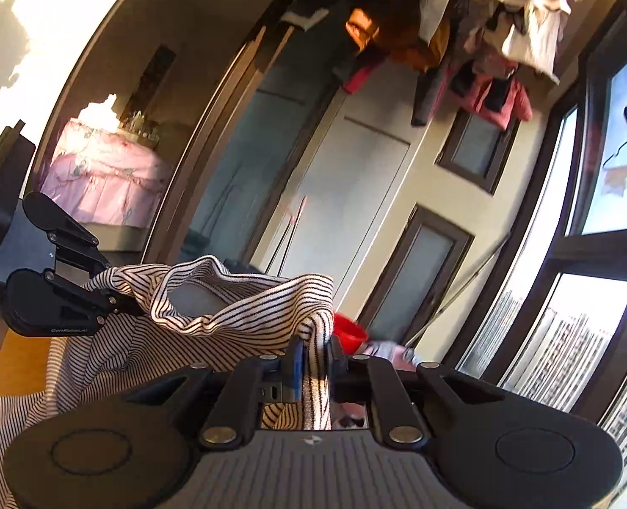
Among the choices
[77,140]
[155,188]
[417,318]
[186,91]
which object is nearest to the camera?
[77,140]

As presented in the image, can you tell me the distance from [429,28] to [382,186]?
126.6cm

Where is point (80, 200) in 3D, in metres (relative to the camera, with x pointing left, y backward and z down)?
(1.161, -1.235, -0.282)

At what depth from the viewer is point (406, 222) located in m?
1.882

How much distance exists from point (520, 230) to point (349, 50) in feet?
4.565

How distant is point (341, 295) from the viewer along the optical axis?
1.982m

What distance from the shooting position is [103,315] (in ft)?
0.670

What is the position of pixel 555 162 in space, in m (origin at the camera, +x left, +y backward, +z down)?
(-1.488, -1.452, -0.590)

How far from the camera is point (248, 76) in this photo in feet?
4.004

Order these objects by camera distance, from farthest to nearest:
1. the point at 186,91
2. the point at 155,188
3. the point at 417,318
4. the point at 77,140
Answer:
the point at 186,91
the point at 417,318
the point at 155,188
the point at 77,140

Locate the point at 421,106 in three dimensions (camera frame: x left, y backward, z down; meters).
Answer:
(-0.492, -1.271, -0.685)

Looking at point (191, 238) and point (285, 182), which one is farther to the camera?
point (285, 182)

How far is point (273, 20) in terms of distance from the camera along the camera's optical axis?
111.3cm

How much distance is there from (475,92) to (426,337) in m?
1.477

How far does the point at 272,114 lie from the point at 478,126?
53.26 inches

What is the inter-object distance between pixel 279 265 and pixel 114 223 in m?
1.025

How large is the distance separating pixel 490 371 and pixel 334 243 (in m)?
1.192

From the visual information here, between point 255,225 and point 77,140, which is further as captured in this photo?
point 255,225

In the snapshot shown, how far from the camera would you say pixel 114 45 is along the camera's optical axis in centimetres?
216.3

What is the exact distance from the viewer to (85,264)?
0.226m

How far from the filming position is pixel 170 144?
9.948ft

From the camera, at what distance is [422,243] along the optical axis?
1862 mm

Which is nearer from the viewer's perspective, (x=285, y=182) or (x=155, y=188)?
(x=155, y=188)
